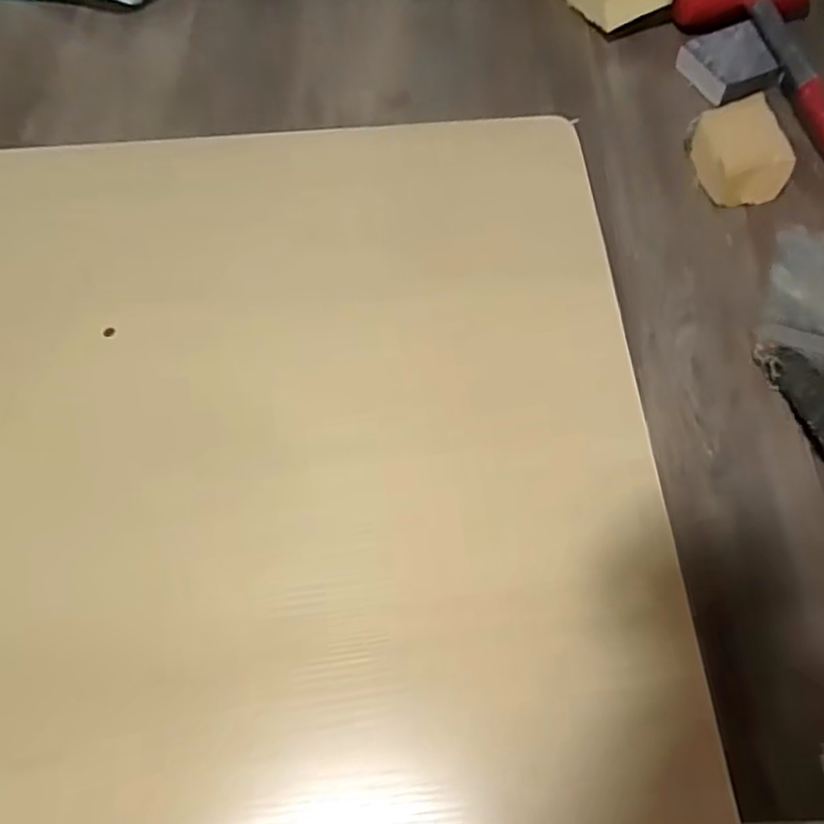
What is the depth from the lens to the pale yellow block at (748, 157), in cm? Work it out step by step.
Edge pixels: (725, 104), (758, 206)
True size across the view ≈ 8.8 cm
Size in pixels = √((758 - 725)² + (206 - 104)²) = 107 px
Focal length ≈ 660 px
Distance from the camera = focal length · true size / size in pixels = 660 · 8.8 / 107 = 54.3 cm
